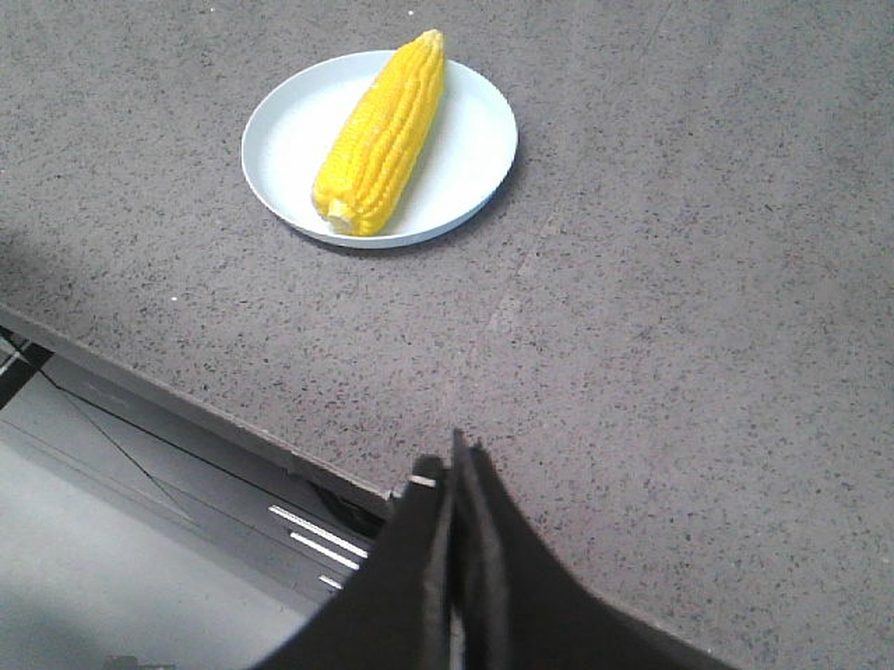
### Let's figure out how wide the corn at (368, 166) is. (Unit: mm)
46

### Given the corn at (368, 166) and the plate at (289, 133), return the one closer to the camera.
corn

